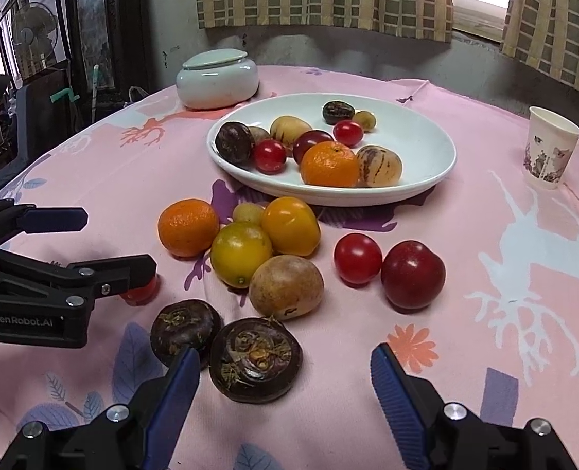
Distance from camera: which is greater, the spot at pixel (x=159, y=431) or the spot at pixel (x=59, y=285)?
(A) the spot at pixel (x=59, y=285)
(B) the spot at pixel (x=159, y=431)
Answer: (A)
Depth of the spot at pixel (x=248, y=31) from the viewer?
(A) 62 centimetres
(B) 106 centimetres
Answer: (B)
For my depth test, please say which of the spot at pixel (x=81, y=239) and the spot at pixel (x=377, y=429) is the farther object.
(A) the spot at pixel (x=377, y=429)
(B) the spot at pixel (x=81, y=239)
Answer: (B)
